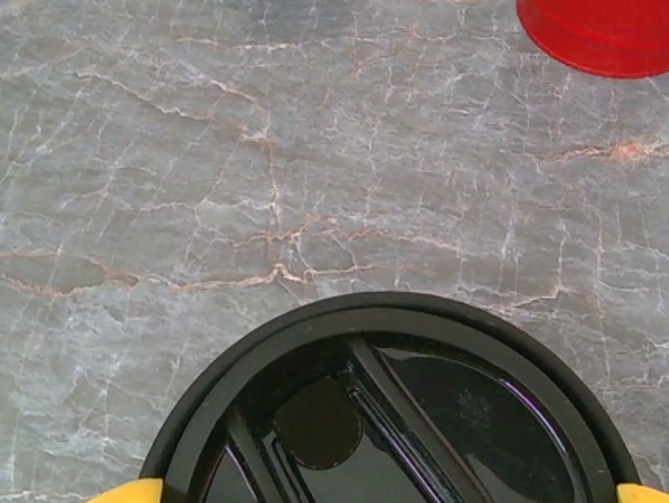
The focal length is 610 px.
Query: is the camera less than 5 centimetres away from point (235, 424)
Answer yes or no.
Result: no
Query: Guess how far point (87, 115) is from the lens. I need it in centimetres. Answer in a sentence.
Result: The depth is 28.6 centimetres.
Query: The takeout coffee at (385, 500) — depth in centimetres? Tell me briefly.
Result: 9.1 centimetres.
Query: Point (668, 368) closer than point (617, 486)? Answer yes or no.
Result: no
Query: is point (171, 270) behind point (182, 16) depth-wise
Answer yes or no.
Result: no
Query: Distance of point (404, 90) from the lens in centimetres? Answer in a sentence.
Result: The camera is 27.2 centimetres from point (404, 90).
